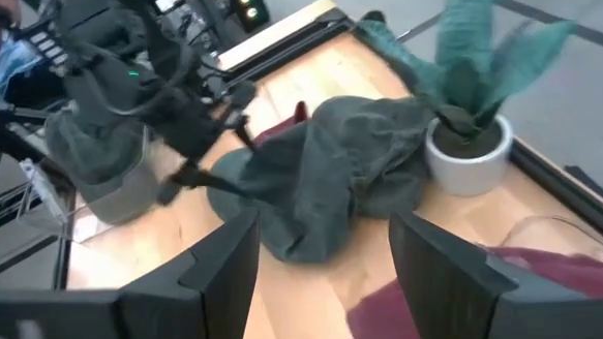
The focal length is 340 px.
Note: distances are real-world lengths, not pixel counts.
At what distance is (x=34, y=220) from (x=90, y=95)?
44.5 cm

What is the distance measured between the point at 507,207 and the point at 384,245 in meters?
0.159

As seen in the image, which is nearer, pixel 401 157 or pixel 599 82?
pixel 401 157

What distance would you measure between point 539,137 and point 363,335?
139.5 centimetres

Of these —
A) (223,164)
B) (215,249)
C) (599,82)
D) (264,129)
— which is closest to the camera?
(215,249)

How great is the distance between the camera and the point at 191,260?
69mm

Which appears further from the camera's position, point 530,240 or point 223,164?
point 223,164

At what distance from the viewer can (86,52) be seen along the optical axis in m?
0.306

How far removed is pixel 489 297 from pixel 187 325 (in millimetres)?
52

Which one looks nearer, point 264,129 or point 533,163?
point 533,163

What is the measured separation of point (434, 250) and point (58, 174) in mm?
850

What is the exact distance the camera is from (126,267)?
22.13 inches

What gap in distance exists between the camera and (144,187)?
59.4 centimetres

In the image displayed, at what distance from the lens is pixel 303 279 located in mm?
452

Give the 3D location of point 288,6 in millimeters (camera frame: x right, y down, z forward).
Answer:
(-107, -1280, 2635)

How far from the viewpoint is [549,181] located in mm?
411

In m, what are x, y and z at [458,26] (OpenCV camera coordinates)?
(0.161, -0.147, 0.346)

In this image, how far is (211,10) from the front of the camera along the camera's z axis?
2.265 meters

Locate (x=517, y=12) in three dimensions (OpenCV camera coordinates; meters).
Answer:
(1.128, -0.818, 1.768)

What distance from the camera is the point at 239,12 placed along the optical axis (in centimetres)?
252.7

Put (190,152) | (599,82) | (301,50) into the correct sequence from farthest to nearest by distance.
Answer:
(599,82), (301,50), (190,152)

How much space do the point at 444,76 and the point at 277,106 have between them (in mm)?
382

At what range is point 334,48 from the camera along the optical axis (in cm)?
73.8
